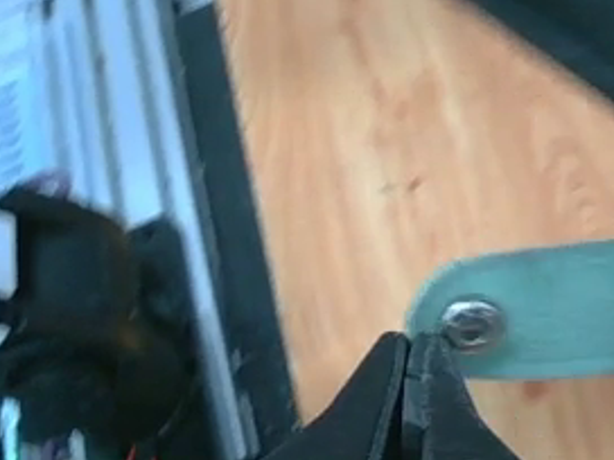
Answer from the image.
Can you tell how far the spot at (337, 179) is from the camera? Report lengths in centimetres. Roughly 54.4 cm.
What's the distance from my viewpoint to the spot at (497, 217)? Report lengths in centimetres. Roughly 49.7 cm.
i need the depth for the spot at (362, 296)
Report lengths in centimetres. Roughly 50.5 cm.
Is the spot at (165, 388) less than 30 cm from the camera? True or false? False.
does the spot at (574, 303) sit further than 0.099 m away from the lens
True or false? True.
